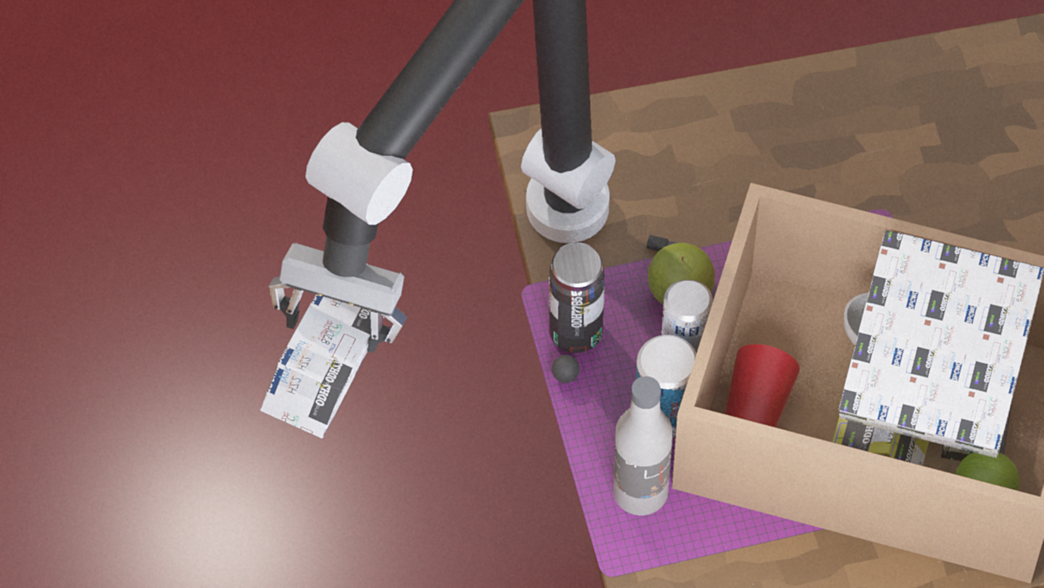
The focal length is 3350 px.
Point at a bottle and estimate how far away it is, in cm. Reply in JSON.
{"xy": [643, 451], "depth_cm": 352.7}
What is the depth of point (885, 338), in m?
3.536
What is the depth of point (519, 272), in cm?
462.3
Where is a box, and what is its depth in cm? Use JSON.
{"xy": [319, 365], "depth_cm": 338.8}
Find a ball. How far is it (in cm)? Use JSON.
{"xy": [565, 368], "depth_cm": 371.0}
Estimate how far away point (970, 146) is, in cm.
389.1
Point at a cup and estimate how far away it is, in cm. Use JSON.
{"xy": [761, 384], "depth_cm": 365.1}
